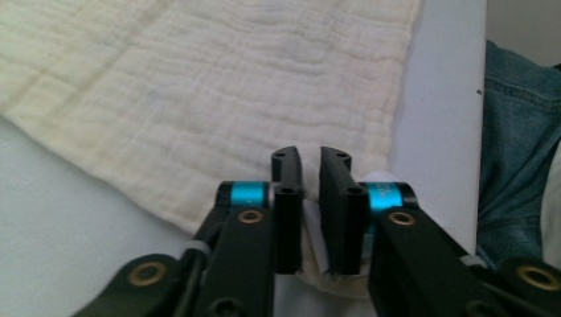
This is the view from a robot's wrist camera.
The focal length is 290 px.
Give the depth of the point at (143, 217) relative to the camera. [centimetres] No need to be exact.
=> 11cm.
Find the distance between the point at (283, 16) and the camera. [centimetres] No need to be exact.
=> 17cm.
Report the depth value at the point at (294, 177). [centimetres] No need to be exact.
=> 8cm.
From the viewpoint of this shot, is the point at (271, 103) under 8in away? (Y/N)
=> Y.
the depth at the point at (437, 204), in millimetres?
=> 118mm.
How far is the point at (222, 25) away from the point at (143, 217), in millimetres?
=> 112mm.
